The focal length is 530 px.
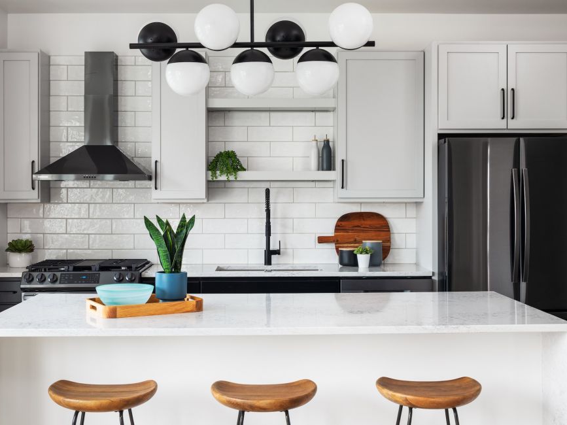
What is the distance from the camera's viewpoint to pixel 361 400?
93.8 inches

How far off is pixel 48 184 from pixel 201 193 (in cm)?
129

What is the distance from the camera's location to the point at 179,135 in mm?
3952

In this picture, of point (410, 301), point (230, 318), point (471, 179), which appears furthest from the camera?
point (471, 179)

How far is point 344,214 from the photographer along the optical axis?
14.3 ft

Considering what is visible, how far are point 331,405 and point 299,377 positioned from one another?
20 centimetres

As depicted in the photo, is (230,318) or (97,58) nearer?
(230,318)

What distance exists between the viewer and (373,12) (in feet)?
14.1

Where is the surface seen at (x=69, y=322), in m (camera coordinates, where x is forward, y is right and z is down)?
(2.08, -0.84, 0.43)

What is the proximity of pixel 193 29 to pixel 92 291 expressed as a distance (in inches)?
86.8

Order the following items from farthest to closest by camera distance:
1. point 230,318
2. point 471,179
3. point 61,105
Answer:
point 61,105 → point 471,179 → point 230,318

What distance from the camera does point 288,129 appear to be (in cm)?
432

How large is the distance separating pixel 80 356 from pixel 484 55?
3.23 m

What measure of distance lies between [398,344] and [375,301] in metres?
0.25

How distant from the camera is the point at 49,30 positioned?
13.8 feet

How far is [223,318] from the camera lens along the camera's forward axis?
2.15 metres

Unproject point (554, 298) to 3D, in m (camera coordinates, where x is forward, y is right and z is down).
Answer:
(3.56, 1.79, 0.57)

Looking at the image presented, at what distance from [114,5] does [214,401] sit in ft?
10.3

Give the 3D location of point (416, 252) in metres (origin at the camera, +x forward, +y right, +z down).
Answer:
(4.36, 1.08, 0.33)

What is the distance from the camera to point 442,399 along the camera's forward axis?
6.49 ft

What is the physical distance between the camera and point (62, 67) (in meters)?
4.21

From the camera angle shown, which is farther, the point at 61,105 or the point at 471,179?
the point at 61,105

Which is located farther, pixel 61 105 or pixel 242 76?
pixel 61 105
